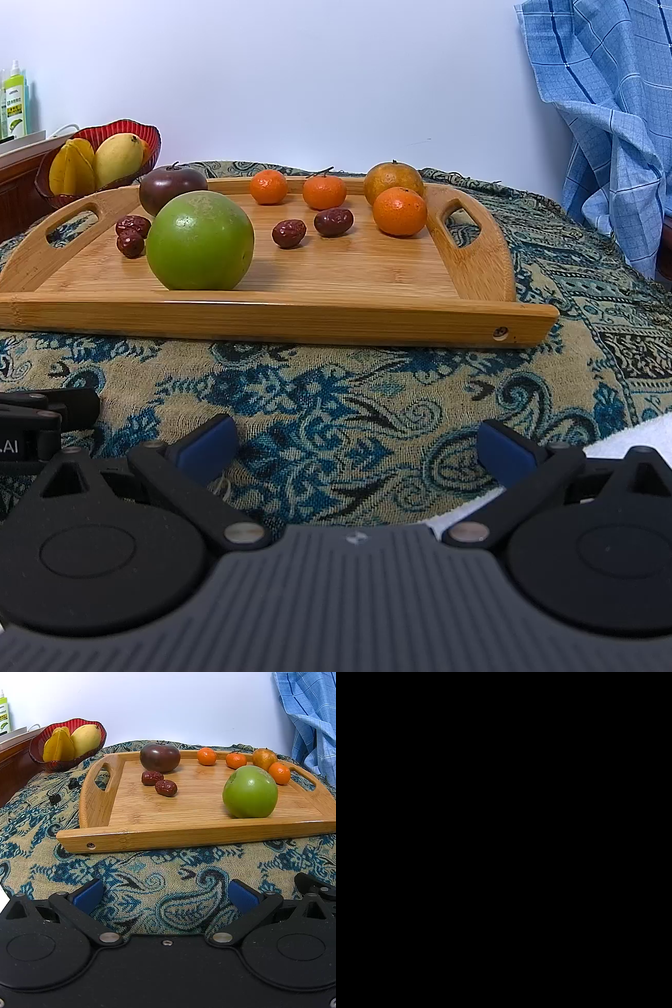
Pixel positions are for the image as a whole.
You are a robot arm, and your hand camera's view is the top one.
Taking 100 centimeters as the threshold, is the mango near (117, 157) beyond it from the camera? Answer yes or no.
Answer:
No.
Taking 10 centimeters as the threshold, is the dark purple fruit near (173, 187) beyond it from the camera? Answer yes or no.
Answer:
Yes.
Taking 90 centimeters as the threshold, is the starfruit near (73, 166) beyond it from the camera? Answer yes or no.
Answer:
No.
Taking 10 centimeters as the threshold, is the patterned cloth near (363, 392) beyond it from the camera? Answer yes or no.
Answer:
Yes.
Taking 11 centimeters as the threshold, is the green apple near (200, 241) beyond it from the camera? Answer yes or no.
Answer:
Yes.
